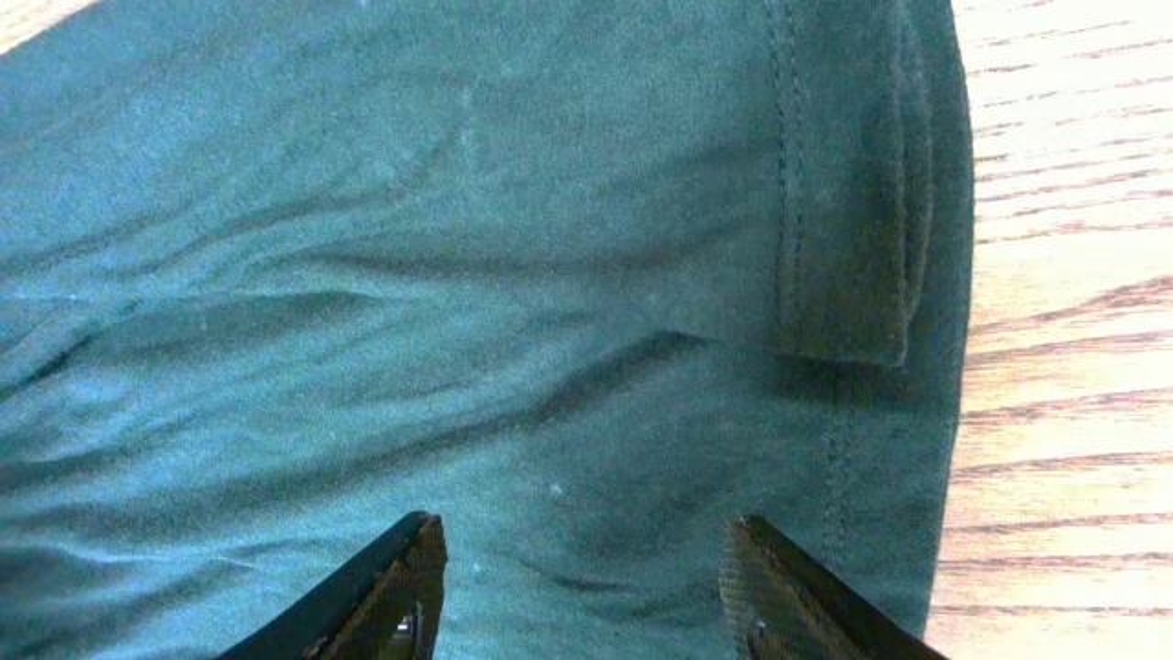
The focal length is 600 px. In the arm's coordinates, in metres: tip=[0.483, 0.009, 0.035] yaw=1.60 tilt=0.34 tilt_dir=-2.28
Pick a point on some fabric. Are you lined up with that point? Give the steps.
Fabric: at (503, 264)
Going straight down, the gripper lands at: (626, 450)
Gap right in the picture ≈ -0.028 m
Gap up in the picture ≈ 0.040 m
Picture right, in the arm's axes = (cos(yaw), sin(yaw)) = (cos(1.60), sin(1.60)) = (-0.029, 1.000)
Picture up, in the arm's axes = (-sin(yaw), cos(yaw)) = (-1.000, -0.029)
Move = gap right · picture right + gap up · picture up = -0.028 · (-0.029, 1.000) + 0.040 · (-1.000, -0.029) = (-0.039, -0.029) m
Goal = tip + move = (0.483, 0.009) + (-0.039, -0.029) = (0.444, -0.020) m
Length of the move = √((-0.039)² + (-0.029)²) = 0.049 m
Lined up (within 0.02 m)? 0.049 ≥ 0.02, so no
